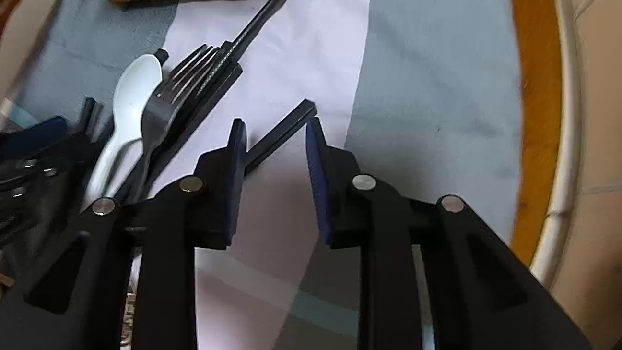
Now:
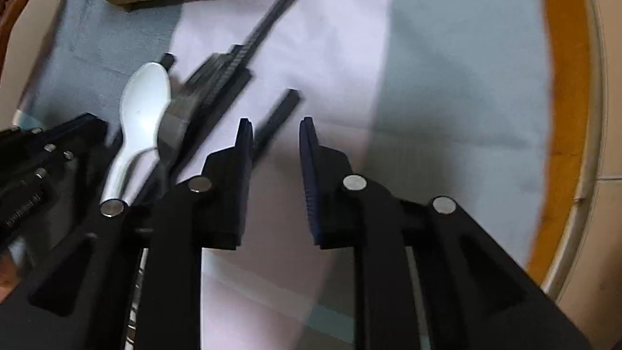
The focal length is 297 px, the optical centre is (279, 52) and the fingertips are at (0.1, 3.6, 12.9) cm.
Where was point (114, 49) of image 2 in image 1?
[108, 46]
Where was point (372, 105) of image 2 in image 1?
[353, 97]
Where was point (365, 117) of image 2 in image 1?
[347, 108]
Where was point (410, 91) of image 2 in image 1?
[387, 84]
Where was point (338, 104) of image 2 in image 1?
[322, 97]
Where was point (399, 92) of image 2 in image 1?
[377, 85]
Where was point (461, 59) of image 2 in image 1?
[435, 56]
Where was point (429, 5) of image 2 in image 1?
[408, 9]
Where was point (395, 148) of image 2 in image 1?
[374, 135]
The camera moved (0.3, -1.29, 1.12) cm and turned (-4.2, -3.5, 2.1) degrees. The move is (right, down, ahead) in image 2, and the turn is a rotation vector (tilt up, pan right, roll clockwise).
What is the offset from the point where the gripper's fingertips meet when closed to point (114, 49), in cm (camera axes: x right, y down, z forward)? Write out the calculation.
Same point in image 1: (108, 46)
Lens distortion: noticeable, but triangulation still works here
Without the rotation = (108, 46) rotated by (4.2, 3.5, -2.1) degrees = (130, 30)
Disparity in y = 30 - 49 = -19 px
Pixels from centre = 30 - 52 = -22 px
Depth = (focal length · move down - pixels from centre · move ahead) / disparity = (297 · (-1.29) - (-22) · 1.12) / (-19) = (-383.13 - (-24.64)) / (-19) = -358.49 / (-19) = 18.9 cm
Right of the camera ≈ -11.8 cm
Down from the camera ≈ -0.2 cm
Offset = (right, down, depth) - fingertips = (-11.8, -0.2, 18.9) - (0.1, 3.6, 12.9) = (-11.9, -3.8, 6.0) cm
Would closing now pinch that exact spot? no
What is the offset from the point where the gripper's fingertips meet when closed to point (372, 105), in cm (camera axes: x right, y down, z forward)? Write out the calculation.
Same point in image 1: (353, 97)
Lens distortion: small
Without the rotation = (353, 97) rotated by (4.2, 3.5, -2.1) degrees = (373, 72)
Disparity in y = 72 - 105 = -33 px
Pixels from centre = 72 - 52 = 20 px
Depth = (focal length · move down - pixels from centre · move ahead) / disparity = (297 · (-1.29) - 20 · 1.12) / (-33) = (-383.13 - 22.4) / (-33) = -405.53 / (-33) = 12.3 cm
Right of the camera ≈ 4.1 cm
Down from the camera ≈ 2.3 cm
Offset = (right, down, depth) - fingertips = (4.1, 2.3, 12.3) - (0.1, 3.6, 12.9) = (4.0, -1.3, -0.6) cm
Would closing now pinch that exact spot? maybe
